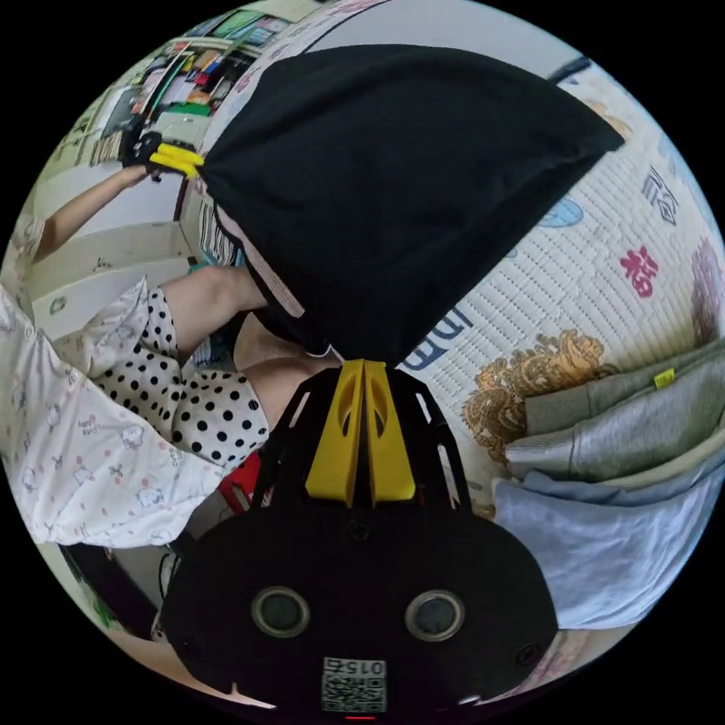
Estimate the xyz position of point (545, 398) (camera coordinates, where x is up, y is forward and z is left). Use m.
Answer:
(-0.042, 0.270, -0.299)

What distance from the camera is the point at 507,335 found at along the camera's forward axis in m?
0.28

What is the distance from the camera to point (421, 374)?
394mm

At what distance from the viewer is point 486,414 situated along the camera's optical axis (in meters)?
0.35

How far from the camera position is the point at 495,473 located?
1.239ft

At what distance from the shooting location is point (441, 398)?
0.39 m

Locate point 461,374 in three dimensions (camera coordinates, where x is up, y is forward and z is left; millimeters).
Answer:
(-2, 349, -172)

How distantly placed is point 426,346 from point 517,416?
8.35 inches

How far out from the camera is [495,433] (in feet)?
1.15

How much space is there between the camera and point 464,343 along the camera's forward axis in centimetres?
32.6

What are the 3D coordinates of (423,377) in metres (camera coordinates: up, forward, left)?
(-0.010, 0.393, -0.114)

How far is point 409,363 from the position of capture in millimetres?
400

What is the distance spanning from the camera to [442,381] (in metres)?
0.37
